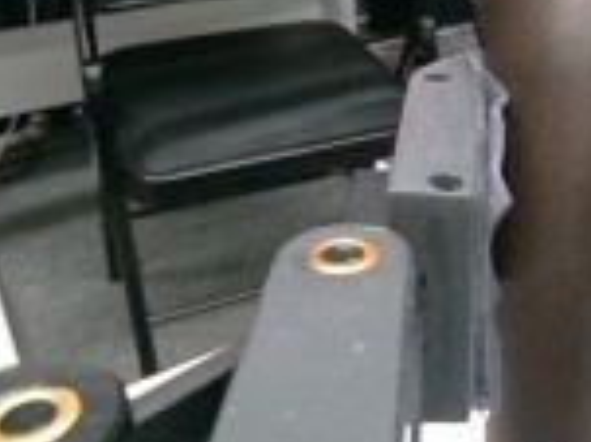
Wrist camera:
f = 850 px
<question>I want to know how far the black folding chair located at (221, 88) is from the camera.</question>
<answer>1.177 m</answer>
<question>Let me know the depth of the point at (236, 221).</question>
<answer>1.694 m</answer>
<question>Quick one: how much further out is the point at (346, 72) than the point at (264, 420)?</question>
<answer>1.144 m</answer>
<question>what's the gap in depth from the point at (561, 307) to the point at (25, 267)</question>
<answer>1.554 m</answer>
